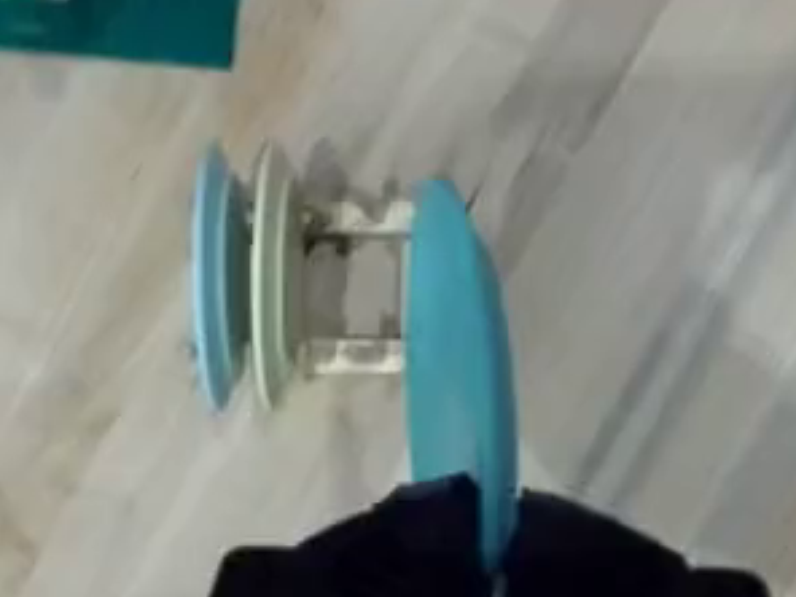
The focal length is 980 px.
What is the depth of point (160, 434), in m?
0.501
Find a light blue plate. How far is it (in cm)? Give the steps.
Position in the image: (216, 211)
Edges: (220, 149), (220, 410)
Size in the image = 410 - 149 = 261 px
True size ≈ 10.4 cm
Depth = focal length * true size / size in the image = 980 * 10.4 / 261 = 39.0 cm
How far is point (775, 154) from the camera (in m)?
0.476
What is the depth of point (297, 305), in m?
0.442
